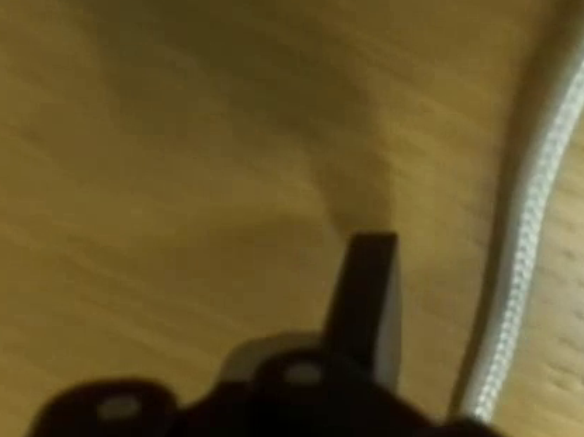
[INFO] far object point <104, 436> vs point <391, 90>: point <391, 90>
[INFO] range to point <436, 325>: 17.8cm
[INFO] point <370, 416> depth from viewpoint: 10.9cm
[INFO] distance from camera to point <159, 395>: 11.7cm
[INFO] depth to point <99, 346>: 19.2cm
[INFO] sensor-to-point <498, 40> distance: 15.4cm
